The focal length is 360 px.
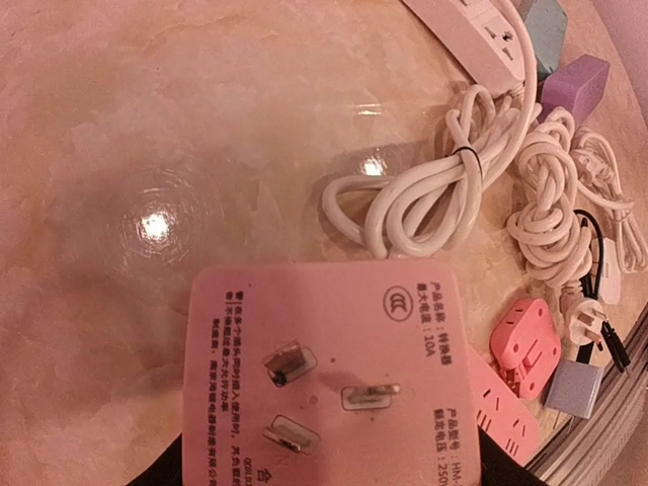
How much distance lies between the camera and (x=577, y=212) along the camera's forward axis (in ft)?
0.807

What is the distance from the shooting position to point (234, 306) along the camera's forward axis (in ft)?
0.228

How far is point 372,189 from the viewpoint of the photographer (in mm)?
190

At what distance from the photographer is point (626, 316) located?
32.2cm

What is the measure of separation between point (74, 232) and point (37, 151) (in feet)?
0.149

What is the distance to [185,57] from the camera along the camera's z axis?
0.158 meters

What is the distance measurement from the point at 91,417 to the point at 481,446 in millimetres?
158

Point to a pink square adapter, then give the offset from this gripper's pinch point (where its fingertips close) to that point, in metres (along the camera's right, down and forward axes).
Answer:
(324, 355), offset (-0.001, -0.029, -0.028)

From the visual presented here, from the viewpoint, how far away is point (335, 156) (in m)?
0.185

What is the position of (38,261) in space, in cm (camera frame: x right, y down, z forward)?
(-12.8, 0.8, 12.4)

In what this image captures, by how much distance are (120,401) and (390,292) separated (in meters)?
0.137

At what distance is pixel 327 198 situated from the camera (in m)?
0.168

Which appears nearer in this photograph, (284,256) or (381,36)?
(284,256)

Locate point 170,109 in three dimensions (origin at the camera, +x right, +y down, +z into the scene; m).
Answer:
(-0.075, -0.065, 0.154)

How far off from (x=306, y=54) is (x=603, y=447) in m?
0.508

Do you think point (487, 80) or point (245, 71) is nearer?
point (245, 71)

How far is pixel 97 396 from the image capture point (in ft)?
0.423

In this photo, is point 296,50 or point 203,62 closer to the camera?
point 203,62
